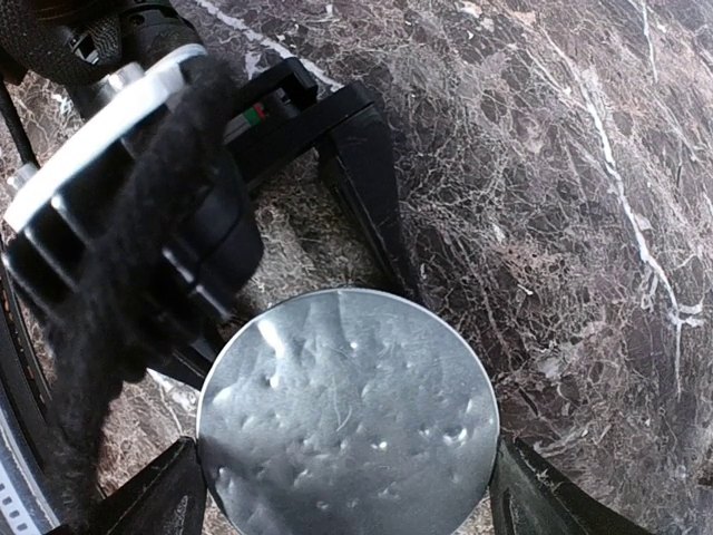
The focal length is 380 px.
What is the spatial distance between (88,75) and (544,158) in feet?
0.652

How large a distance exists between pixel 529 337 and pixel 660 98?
0.595 ft

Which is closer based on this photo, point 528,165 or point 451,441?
point 451,441

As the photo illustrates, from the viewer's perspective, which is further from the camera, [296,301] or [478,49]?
[478,49]

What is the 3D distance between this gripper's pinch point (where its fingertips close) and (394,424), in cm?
1.7

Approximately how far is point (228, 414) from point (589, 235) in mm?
178

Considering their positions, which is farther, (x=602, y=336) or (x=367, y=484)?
(x=602, y=336)

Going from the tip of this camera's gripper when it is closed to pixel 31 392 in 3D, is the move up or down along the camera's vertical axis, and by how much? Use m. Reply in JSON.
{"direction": "down", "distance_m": 0.026}

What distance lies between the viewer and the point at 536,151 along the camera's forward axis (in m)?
0.170

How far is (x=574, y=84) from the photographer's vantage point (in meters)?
0.173

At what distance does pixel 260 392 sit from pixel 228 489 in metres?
0.030

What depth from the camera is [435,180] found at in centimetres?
17.2

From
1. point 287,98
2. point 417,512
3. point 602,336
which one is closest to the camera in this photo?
point 417,512

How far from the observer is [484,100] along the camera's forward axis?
174mm

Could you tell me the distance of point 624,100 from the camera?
0.559ft

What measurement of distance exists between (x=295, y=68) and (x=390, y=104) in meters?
0.079

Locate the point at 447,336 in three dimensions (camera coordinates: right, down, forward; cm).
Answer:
(2.6, 1.7, 9.6)

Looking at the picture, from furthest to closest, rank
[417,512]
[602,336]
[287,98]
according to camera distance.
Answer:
[602,336] → [287,98] → [417,512]

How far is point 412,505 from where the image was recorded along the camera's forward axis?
3.42 inches

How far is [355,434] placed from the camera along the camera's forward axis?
0.302 feet

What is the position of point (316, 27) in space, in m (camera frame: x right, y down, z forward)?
(-0.016, -0.135, 0.184)

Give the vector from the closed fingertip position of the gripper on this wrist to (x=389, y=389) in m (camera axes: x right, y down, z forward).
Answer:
(0.011, -0.021, 0.000)

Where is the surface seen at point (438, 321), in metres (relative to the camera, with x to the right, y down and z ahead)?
(0.024, 0.014, 0.096)

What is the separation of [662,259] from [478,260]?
114 mm

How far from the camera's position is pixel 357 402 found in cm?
9.4

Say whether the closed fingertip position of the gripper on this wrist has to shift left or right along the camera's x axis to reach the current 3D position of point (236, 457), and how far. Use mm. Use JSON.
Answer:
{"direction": "left", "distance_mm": 30}

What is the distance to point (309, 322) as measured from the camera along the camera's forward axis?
98mm
